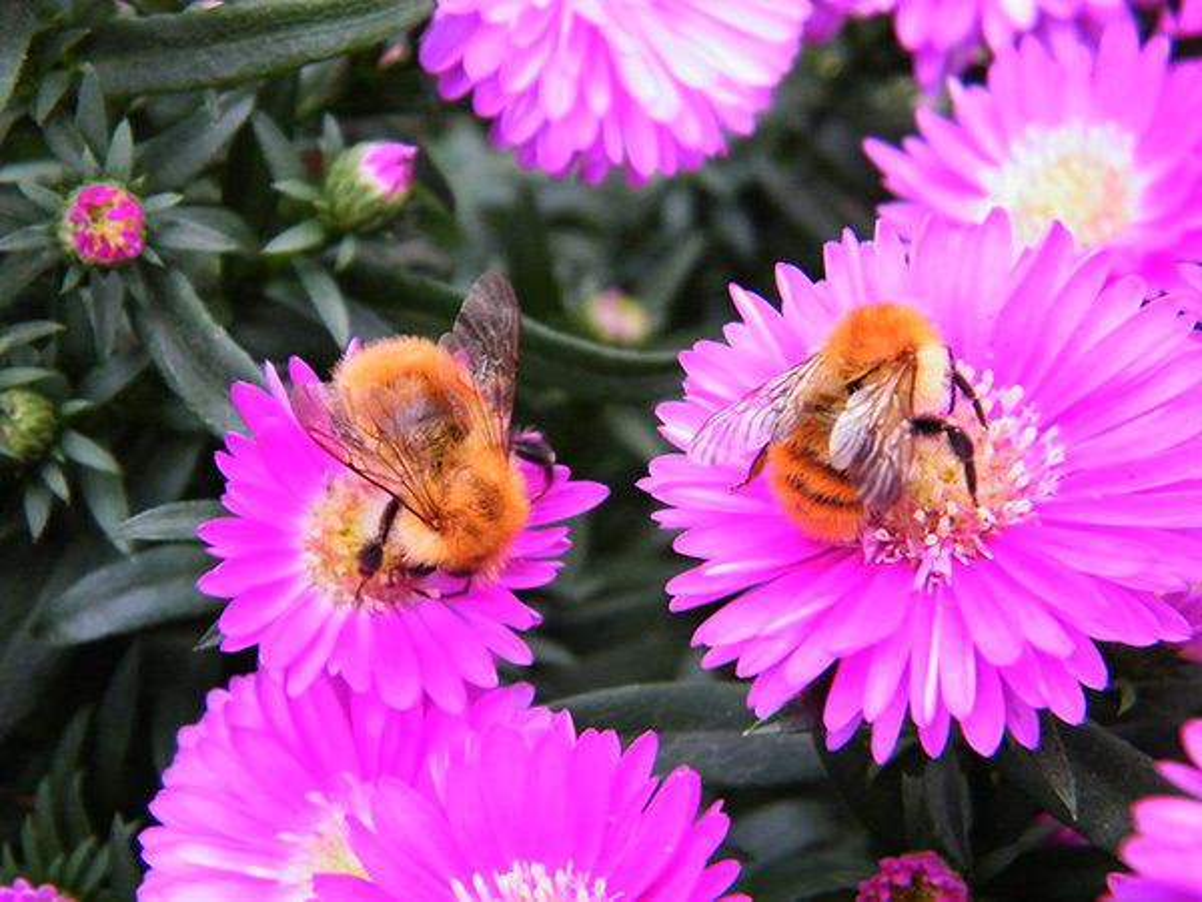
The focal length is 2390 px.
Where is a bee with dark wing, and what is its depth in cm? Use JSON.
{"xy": [435, 437], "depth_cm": 14.3}
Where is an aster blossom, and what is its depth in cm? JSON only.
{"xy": [539, 826], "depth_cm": 13.9}
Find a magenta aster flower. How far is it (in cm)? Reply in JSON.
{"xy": [938, 546], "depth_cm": 14.2}
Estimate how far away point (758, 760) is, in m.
0.157
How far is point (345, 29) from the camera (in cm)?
16.1
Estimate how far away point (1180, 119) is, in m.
0.175
